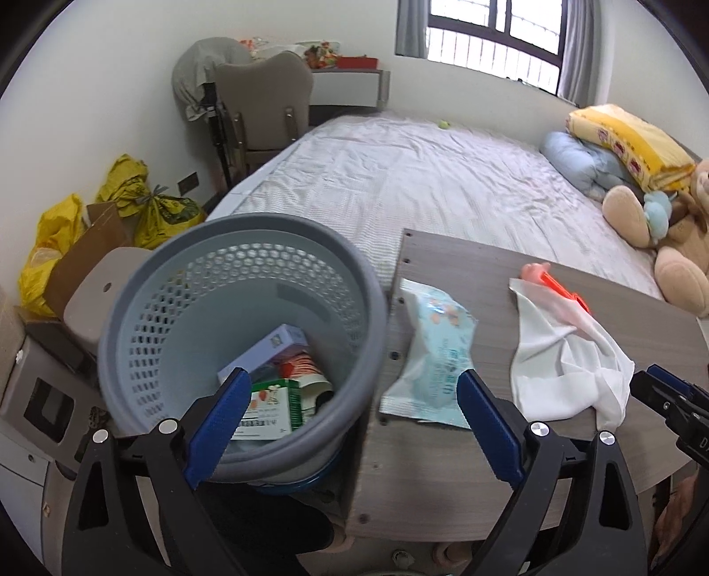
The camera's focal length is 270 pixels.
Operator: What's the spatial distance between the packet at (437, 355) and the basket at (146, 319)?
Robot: 11.4 inches
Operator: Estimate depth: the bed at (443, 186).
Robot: 24.6 inches
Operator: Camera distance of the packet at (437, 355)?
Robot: 6.6 inches
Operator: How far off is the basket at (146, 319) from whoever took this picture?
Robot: 9.2 inches
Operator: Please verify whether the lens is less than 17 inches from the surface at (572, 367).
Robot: Yes
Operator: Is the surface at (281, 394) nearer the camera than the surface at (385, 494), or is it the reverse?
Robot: The surface at (385, 494)
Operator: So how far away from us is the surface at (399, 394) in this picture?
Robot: 6.7 inches
